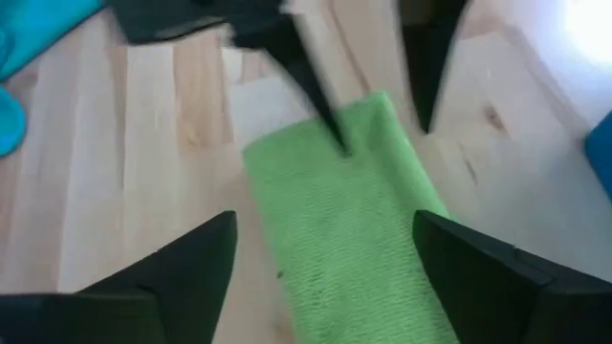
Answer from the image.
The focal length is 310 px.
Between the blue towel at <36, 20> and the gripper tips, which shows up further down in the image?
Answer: The gripper tips are further down in the image.
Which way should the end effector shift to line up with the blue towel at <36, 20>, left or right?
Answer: Left, that's it.
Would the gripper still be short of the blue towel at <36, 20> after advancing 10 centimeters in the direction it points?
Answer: Yes
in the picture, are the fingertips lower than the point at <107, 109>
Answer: Yes.
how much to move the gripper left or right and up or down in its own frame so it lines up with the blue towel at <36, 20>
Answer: Move 27.4 centimeters to the left and 8.8 centimeters up.
